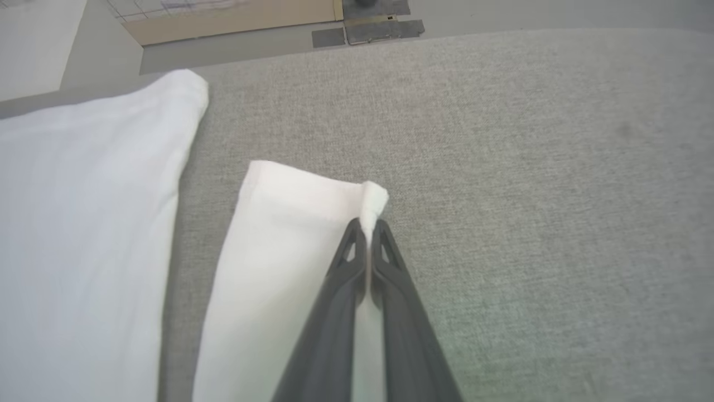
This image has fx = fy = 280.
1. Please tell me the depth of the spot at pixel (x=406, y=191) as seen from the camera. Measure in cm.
The distance from the camera to the spot at pixel (x=406, y=191) is 13.5 cm.
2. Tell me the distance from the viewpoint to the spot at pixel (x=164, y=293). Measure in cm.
Relative to the camera, the spot at pixel (x=164, y=293) sits at a depth of 11.4 cm.
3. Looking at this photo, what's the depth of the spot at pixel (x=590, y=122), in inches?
The depth of the spot at pixel (x=590, y=122) is 6.0 in.
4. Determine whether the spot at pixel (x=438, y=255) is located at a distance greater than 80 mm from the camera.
Yes
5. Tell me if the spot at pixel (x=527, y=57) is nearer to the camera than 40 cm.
Yes
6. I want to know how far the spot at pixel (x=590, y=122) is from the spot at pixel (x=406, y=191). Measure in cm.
From the spot at pixel (x=590, y=122) to the spot at pixel (x=406, y=191) it is 11.6 cm.
